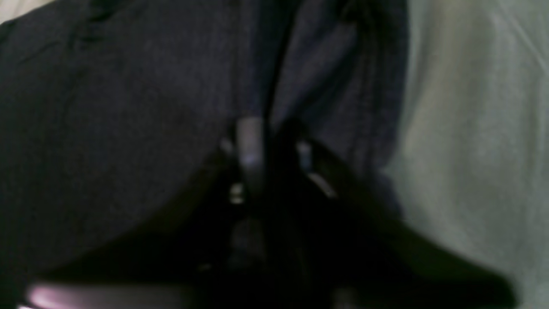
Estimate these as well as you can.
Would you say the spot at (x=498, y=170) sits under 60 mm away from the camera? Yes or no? No.
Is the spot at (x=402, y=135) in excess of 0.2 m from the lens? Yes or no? No.
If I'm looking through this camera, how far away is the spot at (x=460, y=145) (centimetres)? 10 cm.
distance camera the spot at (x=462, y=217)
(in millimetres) 93 mm.
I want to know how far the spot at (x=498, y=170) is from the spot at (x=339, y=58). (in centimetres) 8 cm.
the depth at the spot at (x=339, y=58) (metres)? 0.11 m.
